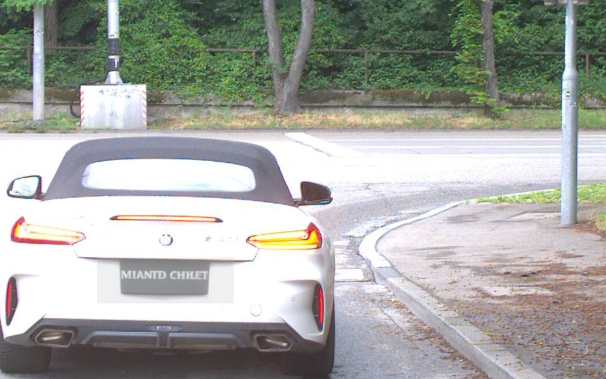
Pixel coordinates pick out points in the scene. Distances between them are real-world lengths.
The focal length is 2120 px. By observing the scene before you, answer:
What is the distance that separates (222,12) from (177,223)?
129 ft

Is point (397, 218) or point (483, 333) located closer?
point (483, 333)

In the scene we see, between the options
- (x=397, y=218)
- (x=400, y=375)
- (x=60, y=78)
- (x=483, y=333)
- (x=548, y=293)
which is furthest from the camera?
(x=60, y=78)

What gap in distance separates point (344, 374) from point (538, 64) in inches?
1459

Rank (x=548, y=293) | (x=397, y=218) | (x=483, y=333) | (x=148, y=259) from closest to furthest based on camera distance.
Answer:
(x=148, y=259)
(x=483, y=333)
(x=548, y=293)
(x=397, y=218)

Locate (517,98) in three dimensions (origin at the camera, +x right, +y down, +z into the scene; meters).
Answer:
(4.67, -1.96, 46.41)

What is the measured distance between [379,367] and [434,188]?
15.7 metres

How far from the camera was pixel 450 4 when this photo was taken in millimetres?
46822

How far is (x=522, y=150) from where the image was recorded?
124ft

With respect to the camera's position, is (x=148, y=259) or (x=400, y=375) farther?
(x=400, y=375)

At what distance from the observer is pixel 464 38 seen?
47.9m

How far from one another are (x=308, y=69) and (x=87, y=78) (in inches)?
196

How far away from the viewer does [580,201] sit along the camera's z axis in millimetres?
25130

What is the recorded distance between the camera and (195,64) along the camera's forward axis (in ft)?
155

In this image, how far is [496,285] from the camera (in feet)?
54.3

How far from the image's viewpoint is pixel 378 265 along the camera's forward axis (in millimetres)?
19037

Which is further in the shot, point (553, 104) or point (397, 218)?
point (553, 104)

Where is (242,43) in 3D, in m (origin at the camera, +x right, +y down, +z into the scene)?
(-1.38, -3.35, 48.70)

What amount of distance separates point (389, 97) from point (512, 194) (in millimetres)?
20047

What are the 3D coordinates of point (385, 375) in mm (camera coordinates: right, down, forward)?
(465, 1048, 12074)

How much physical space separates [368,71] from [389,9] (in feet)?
4.79

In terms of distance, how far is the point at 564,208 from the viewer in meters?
24.0

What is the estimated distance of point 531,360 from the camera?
11.8 m
